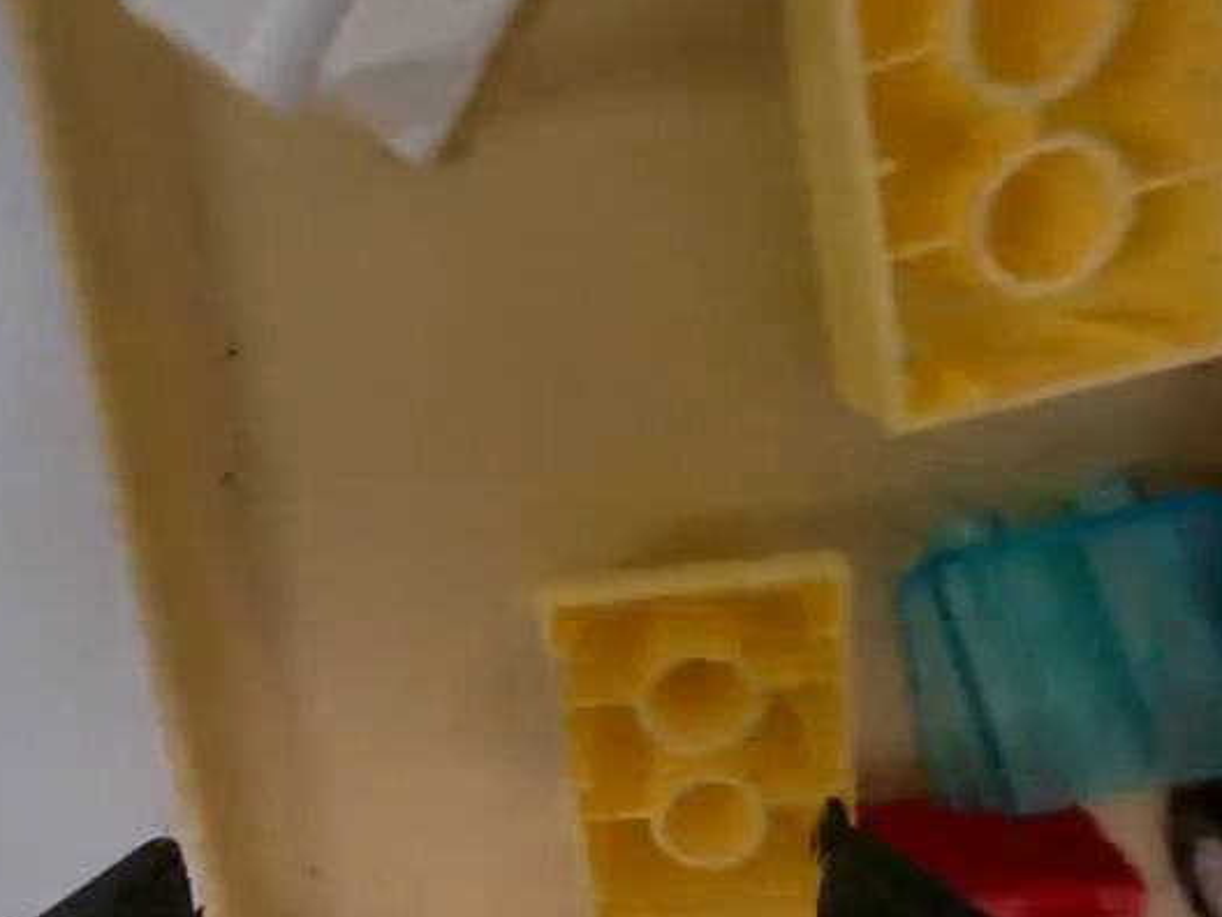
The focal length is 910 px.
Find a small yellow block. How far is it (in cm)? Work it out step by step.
Position in the image: (713, 758)
Edges: (568, 765), (850, 739)
Size in the image = sqrt((850 - 568)^2 + (765 - 739)^2) = 283 px
Physical size ≈ 3.2 cm
Depth = focal length * physical size / size in the image = 910 * 3.2 / 283 = 10.3 cm
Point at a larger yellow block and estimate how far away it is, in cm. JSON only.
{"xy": [1040, 211], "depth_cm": 8.1}
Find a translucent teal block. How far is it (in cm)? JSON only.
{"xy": [1063, 651], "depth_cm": 10.5}
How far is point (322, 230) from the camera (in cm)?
10.6
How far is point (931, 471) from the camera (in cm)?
11.1
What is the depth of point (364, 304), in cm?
10.8
